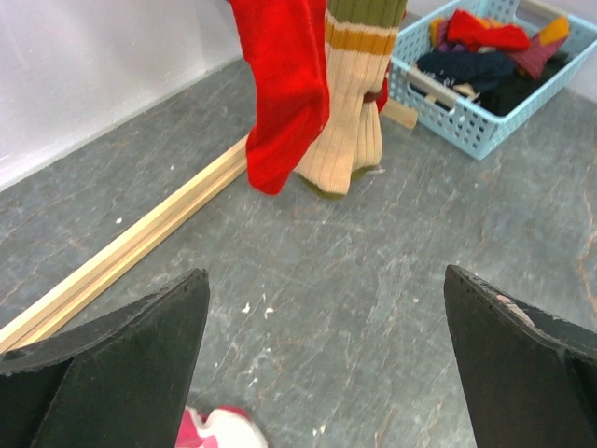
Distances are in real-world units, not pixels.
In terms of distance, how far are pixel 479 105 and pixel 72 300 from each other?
0.564m

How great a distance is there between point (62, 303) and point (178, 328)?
36.6 centimetres

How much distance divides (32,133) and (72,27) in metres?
0.149

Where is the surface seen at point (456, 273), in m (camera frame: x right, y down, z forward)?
(0.054, 0.017, 0.132)

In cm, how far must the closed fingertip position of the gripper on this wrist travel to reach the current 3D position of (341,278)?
30.9

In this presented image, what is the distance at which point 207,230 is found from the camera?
49.8 centimetres

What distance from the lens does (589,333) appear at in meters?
0.082

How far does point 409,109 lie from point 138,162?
0.384m

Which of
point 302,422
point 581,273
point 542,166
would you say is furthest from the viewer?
point 542,166

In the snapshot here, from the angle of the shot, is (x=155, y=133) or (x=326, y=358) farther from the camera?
(x=155, y=133)

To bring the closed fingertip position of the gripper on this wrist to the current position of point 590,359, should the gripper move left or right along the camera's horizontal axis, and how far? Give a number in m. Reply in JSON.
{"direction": "right", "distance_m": 0.039}

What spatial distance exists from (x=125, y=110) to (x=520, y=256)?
0.582 meters

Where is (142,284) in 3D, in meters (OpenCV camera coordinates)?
(-0.172, 0.067, 0.463)

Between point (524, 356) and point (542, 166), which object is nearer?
point (524, 356)

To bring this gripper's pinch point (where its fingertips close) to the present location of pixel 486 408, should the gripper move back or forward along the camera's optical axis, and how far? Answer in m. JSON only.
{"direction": "back", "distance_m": 0.044}

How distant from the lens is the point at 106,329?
93 millimetres

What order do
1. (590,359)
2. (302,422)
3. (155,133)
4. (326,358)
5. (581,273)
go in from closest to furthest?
(590,359)
(302,422)
(326,358)
(581,273)
(155,133)

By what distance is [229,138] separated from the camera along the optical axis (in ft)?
1.907

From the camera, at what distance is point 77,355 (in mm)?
77

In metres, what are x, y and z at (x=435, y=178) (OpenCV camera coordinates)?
(0.183, -0.060, 0.525)

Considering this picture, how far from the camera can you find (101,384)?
82mm

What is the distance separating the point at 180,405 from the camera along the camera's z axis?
123 millimetres

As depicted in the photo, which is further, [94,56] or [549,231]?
[94,56]

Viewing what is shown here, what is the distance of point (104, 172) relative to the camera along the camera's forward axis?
0.558m

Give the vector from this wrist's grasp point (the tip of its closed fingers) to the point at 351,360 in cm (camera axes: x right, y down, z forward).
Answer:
(4.3, 11.8, 25.3)

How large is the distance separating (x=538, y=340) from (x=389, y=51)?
0.283m

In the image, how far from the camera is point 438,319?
0.419m
